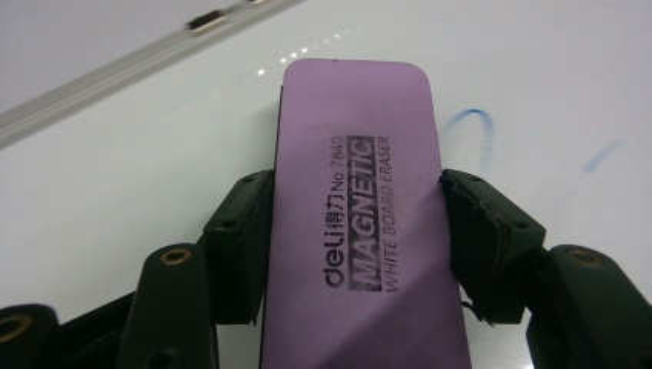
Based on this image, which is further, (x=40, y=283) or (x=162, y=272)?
(x=40, y=283)

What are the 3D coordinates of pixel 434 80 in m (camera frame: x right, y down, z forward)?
(0.049, -0.047, 0.151)

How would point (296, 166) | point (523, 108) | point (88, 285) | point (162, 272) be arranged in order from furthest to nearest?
point (523, 108) → point (88, 285) → point (296, 166) → point (162, 272)

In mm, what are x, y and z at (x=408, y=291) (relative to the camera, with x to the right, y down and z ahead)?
(19, 25, 79)

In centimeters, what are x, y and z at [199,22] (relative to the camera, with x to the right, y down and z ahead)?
(-6.3, -8.1, 16.6)

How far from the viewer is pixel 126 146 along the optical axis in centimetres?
13.9

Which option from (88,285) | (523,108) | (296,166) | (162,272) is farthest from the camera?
(523,108)

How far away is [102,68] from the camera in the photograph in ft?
0.508

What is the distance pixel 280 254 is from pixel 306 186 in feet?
0.061

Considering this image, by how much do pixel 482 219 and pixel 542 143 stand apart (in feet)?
0.293

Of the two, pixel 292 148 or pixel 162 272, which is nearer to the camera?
pixel 162 272

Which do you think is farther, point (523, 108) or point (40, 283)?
point (523, 108)

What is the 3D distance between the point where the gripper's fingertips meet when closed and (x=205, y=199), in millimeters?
59

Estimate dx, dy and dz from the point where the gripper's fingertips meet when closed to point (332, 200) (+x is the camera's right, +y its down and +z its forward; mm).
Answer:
(-8, -3, -27)

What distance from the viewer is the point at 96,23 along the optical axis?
0.181m

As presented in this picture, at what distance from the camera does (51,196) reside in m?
0.131

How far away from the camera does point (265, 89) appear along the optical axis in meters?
0.150

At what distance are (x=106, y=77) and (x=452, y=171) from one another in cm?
15.6

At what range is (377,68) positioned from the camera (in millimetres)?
104

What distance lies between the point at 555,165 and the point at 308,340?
0.397 ft

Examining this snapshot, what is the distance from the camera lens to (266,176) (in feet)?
0.293

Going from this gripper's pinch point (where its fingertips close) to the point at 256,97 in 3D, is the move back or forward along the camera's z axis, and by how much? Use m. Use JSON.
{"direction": "forward", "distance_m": 0.035}

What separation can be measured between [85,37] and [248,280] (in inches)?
7.22

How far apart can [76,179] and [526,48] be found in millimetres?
208

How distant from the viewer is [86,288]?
116 mm

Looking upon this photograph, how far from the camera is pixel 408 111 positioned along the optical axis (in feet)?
0.323

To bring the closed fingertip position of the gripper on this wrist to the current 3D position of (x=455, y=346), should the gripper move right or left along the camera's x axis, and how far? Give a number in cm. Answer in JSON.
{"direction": "right", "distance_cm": 2.0}
